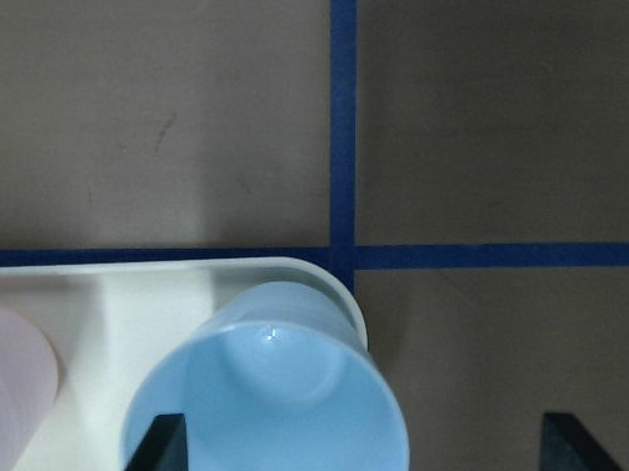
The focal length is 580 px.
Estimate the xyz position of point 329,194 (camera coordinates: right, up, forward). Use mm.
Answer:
(6, 16, 230)

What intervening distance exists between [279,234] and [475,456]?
12.8 cm

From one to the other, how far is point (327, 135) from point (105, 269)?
10.1 centimetres

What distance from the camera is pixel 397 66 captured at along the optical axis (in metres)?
0.22

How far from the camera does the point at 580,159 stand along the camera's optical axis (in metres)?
0.23

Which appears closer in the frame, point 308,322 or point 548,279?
point 308,322

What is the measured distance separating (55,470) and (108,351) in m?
0.06

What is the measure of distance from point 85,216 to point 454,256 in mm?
148

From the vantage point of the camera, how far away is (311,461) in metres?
0.21

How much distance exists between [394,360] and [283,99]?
116 mm

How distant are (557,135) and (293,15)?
0.370ft

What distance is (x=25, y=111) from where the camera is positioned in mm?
224

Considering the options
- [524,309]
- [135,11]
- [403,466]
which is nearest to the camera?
[403,466]

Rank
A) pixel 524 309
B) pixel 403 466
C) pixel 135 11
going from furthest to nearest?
pixel 524 309 > pixel 135 11 > pixel 403 466

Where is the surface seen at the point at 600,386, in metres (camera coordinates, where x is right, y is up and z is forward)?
(0.121, -0.064, 0.244)

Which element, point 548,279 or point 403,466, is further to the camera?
point 548,279

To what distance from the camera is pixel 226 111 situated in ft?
0.74

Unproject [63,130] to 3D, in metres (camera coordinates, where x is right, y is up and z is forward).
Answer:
(-0.098, 0.041, 0.226)

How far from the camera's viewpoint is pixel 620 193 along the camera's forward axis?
0.753ft

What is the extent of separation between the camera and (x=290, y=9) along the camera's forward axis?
21.7cm

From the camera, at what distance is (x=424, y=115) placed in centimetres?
22.4

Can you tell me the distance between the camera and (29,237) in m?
0.23
